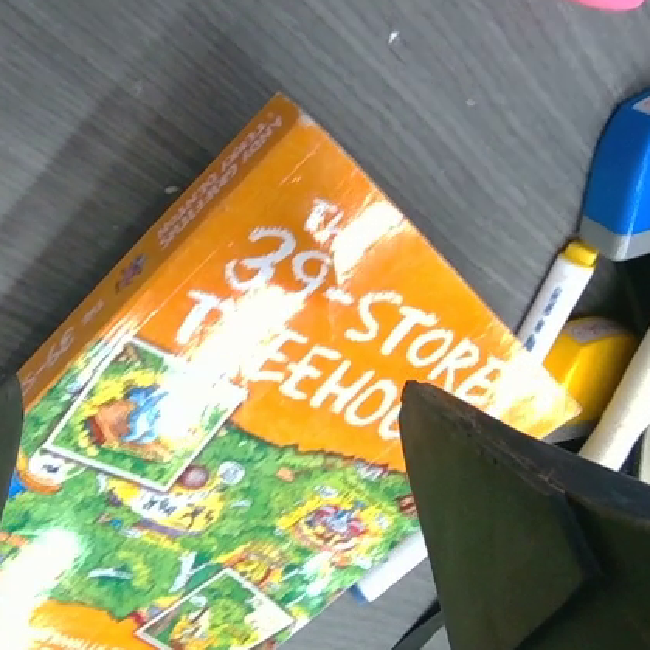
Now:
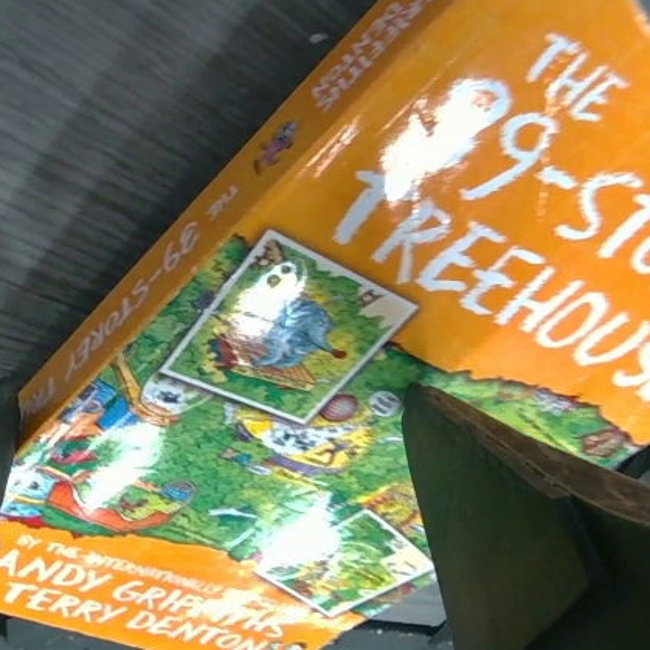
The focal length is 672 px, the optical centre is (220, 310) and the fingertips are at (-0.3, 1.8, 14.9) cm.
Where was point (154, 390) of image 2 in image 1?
[38, 463]
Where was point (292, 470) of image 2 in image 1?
[158, 533]
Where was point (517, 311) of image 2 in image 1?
[326, 396]
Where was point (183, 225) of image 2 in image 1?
[64, 330]
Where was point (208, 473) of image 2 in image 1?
[86, 537]
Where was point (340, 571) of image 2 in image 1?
[209, 629]
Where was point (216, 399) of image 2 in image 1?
[90, 470]
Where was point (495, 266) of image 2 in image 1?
[303, 360]
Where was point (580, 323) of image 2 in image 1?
[378, 405]
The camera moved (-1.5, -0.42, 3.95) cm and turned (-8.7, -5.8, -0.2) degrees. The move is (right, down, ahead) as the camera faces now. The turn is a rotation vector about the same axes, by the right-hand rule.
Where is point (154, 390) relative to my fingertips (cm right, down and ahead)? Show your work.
In image 1: (38, 463)
Lens distortion: small
Without the rotation = (38, 463) rotated by (8.7, 5.8, 0.2) degrees = (112, 356)
Shift in x = 112 - 154 = -42 px
Pixels from centre = 112 - 220 = -108 px
Depth = (focal length · move right - pixels from centre · move ahead) / shift = (672 · (-1.5) - (-108) · 3.95) / (-42) = (-1008 - (-426.6)) / (-42) = -581.4 / (-42) = 13.8 cm
Right of the camera = (x - centre x) · depth / focal length = (154 - 220) · 13.8 / 672 = -1.4 cm
Down from the camera = (y - centre y) · depth / focal length = (390 - 310) · 13.8 / 672 = 1.6 cm
From the fingertips = (right, down, depth) - fingertips = (-1.4, 1.6, 13.8) - (-0.3, 1.8, 14.9) = (-1.1, -0.2, -1.1) cm
Is that point where the fingertips would close? yes
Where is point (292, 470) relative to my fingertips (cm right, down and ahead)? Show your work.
In image 1: (158, 533)
Lens distortion: small
Without the rotation = (158, 533) rotated by (8.7, 5.8, 0.2) degrees = (227, 424)
Shift in x = 227 - 292 = -65 px
Pixels from centre = 227 - 220 = 7 px
Depth = (focal length · move right - pixels from centre · move ahead) / shift = (672 · (-1.5) - 7 · 3.95) / (-65) = (-1008 - 27.65) / (-65) = -1035.65 / (-65) = 15.9 cm
Right of the camera = (x - centre x) · depth / focal length = (292 - 220) · 15.9 / 672 = 1.7 cm
Down from the camera = (y - centre y) · depth / focal length = (470 - 310) · 15.9 / 672 = 3.8 cm
From the fingertips = (right, down, depth) - fingertips = (1.7, 3.8, 15.9) - (-0.3, 1.8, 14.9) = (2.0, 2.0, 1.0) cm
Is that point where the fingertips would close? no
